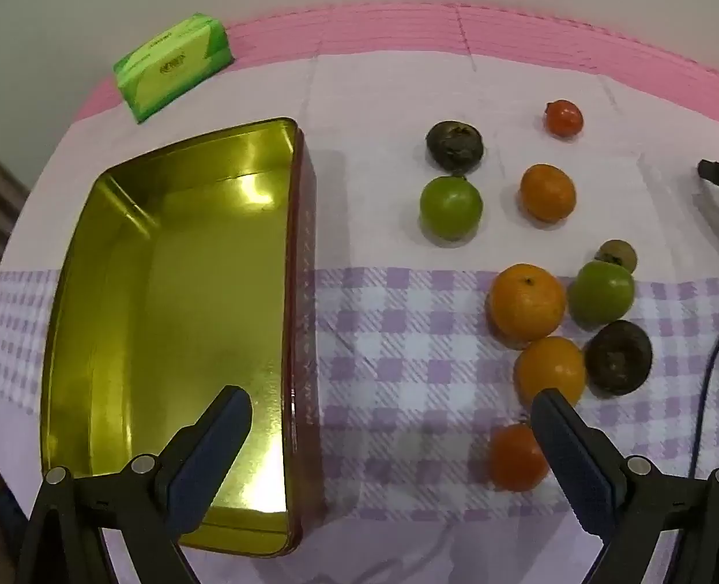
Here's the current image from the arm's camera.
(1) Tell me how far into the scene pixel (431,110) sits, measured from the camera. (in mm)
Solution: roughly 254 mm
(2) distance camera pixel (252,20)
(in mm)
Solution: roughly 380 mm
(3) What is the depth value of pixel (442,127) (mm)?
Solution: roughly 214 mm
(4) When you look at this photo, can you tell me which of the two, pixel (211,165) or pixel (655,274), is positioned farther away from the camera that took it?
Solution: pixel (211,165)
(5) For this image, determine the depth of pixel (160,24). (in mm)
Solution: roughly 366 mm
